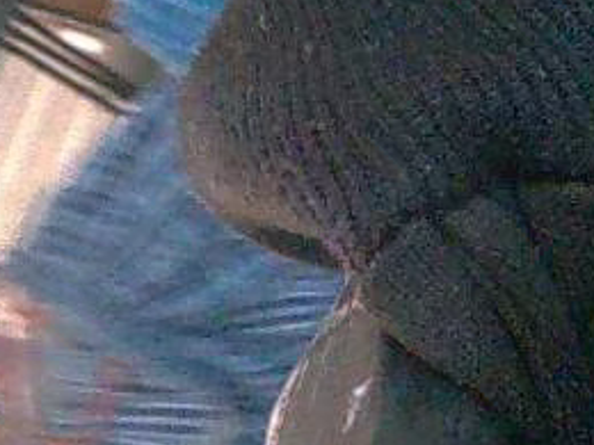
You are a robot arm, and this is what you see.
Q: How much distance separates the camera from pixel (572, 261)? Measure in centimetres. Use a full sentence.
A: Pixel (572, 261) lies at roughly 6.0 cm from the camera.
Q: Is pixel (245, 167) in front of pixel (106, 325), as seen from the camera?
A: Yep.
Q: Could you tell me how far apart the black knit garment seen at (464, 46) and pixel (556, 119) really are? Measure in centimetres. Use a full sentence.
A: The black knit garment seen at (464, 46) and pixel (556, 119) sit about 0.8 cm from each other.
Q: What is the distance between the camera and the black knit garment seen at (464, 46)? Measure in centimetres. Use a full sentence.
A: The black knit garment seen at (464, 46) lies at roughly 5.9 cm from the camera.
Q: Please determine whether pixel (556, 119) is closer to the camera than pixel (213, 368).
A: Yep.
